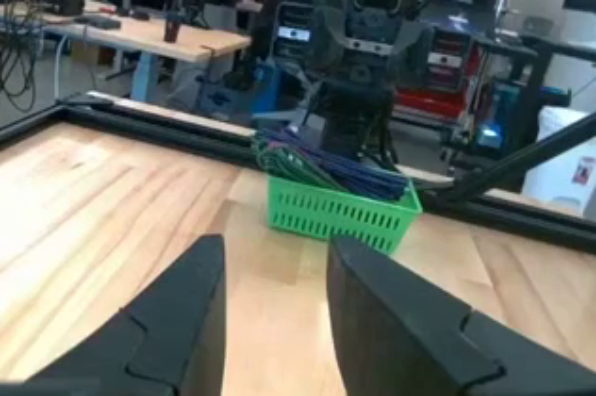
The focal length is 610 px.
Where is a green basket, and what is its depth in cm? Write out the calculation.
Position in the image: (315, 212)
Endpoints: (268, 211), (411, 221)
Span in the image = sqrt((411 - 268)^2 + (221 - 211)^2) = 143 px
Physical span ≈ 13.7 cm
Depth = focal length * physical span / span in the image = 610 * 13.7 / 143 = 58.4 cm
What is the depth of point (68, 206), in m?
0.567
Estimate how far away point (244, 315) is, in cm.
45.3
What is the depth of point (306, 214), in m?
0.598
